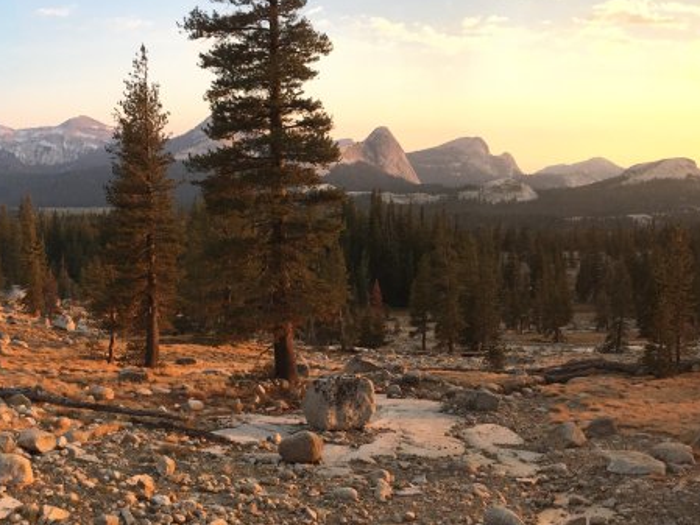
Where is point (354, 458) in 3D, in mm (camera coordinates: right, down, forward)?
(159, 4920, 18175)

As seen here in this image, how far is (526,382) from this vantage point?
3149cm

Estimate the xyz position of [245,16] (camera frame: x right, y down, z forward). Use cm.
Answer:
(-349, -839, 2476)

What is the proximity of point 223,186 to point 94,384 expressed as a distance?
7805 mm

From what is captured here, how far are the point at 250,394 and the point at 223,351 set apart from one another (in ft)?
79.6

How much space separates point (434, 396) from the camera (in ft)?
88.5

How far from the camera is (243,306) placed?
82.6 feet

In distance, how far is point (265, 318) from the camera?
2471 centimetres

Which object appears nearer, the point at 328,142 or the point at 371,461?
the point at 371,461

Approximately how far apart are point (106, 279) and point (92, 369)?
763 centimetres

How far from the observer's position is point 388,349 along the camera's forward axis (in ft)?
218

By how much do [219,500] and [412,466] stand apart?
5.26m

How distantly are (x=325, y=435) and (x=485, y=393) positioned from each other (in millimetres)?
7631

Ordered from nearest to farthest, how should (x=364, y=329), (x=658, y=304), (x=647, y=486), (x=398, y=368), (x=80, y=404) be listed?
(x=647, y=486)
(x=80, y=404)
(x=398, y=368)
(x=658, y=304)
(x=364, y=329)

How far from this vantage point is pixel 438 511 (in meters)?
14.7

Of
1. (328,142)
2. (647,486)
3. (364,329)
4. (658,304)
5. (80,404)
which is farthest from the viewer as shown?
(364,329)

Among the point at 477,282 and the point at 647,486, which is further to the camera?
the point at 477,282

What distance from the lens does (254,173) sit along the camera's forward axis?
2501 centimetres

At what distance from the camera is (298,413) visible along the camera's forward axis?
23.0 m

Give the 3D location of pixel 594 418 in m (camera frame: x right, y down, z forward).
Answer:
(8.25, 5.25, 23.46)

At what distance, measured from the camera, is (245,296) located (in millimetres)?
25232

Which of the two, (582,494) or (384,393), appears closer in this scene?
(582,494)

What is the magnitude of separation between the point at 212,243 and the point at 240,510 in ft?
43.2
